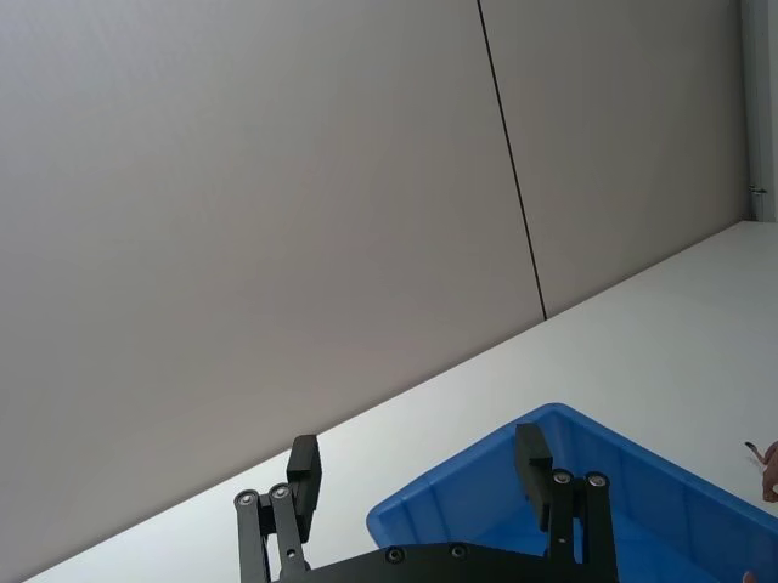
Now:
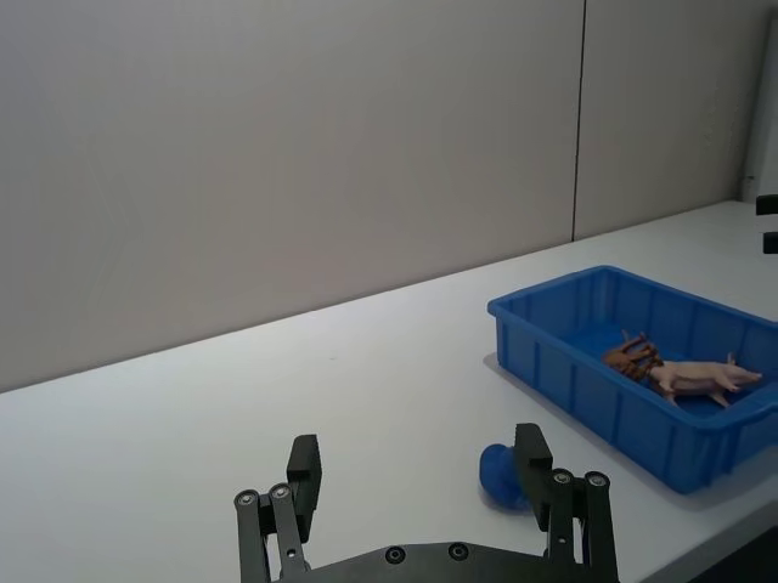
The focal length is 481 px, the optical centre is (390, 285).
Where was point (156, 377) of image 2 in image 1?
out of view
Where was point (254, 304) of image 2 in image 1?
[119, 503]
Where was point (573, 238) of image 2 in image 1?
[545, 315]
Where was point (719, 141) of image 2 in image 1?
[708, 156]
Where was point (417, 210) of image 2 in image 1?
[319, 336]
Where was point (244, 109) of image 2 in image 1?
[41, 273]
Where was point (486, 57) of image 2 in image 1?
[367, 131]
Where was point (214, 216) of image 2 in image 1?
[31, 413]
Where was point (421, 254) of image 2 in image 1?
[339, 386]
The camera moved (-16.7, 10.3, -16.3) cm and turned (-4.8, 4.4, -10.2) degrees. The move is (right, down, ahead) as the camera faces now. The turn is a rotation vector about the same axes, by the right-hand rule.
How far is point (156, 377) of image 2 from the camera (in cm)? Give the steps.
In image 1: out of view, so can't triangulate
Estimated depth ≈ 53.9 cm
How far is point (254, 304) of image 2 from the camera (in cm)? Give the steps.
In image 1: (119, 503)
Lens distortion: small
With the camera's turn undone = (119, 503) rotated by (4.8, -4.4, 10.2) degrees = (45, 411)
Disparity in x = 45 − 254 = -209 px
Pixels from centre = 45 − 390 = -345 px
Depth = (focal length × move right − pixels from centre × move ahead) / disparity = (481 × (-16.7) − (-345) × (-16.3)) / (-209) = (-8032.7 − 5623.5) / (-209) = -13656.2 / (-209) = 65.3 cm
